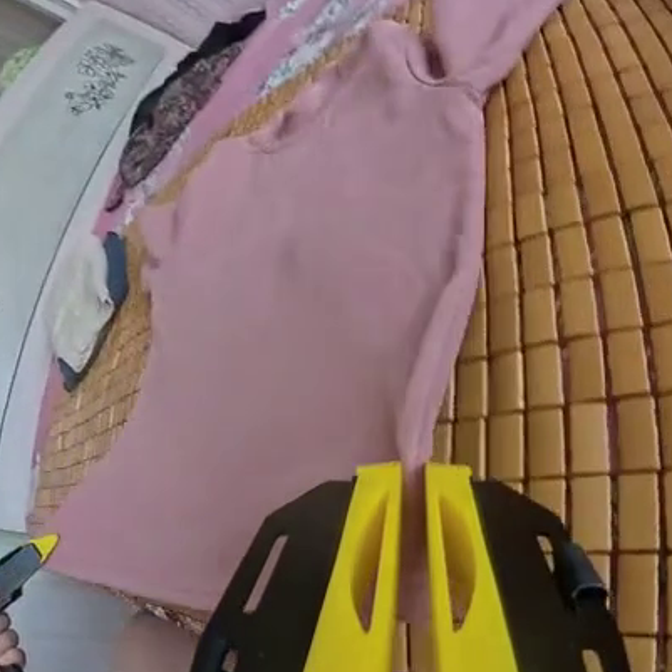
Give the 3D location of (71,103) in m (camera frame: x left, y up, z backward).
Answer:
(0.928, 0.860, -1.472)

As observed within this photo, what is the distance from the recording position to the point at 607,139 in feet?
0.921

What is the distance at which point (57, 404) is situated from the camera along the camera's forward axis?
1041 mm

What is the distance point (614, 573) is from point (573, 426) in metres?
0.078

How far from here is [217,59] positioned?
120.3cm

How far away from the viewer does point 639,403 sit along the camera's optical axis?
0.197 metres

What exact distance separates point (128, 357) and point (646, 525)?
763mm

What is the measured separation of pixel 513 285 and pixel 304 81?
1.997 feet

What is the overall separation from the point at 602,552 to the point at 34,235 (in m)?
1.582

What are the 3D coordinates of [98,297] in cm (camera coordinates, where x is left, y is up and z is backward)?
(46.6, 9.5, -88.6)

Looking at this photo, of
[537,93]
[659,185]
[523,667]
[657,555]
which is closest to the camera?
[523,667]

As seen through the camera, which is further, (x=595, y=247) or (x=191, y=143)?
(x=191, y=143)

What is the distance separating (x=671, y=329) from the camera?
0.201 m

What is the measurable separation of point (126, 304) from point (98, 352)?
4.78 inches

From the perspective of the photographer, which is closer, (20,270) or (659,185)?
(659,185)

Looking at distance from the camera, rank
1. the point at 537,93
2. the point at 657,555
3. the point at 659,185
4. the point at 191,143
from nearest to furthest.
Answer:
the point at 657,555 → the point at 659,185 → the point at 537,93 → the point at 191,143

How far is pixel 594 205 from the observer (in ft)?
0.866

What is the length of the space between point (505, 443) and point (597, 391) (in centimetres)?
5.8

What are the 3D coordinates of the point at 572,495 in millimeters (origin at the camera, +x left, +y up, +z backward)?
(-116, -74, -201)

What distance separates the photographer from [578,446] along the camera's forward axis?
0.686ft

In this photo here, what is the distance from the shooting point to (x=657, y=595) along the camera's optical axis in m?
0.151

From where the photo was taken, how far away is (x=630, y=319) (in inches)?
8.64
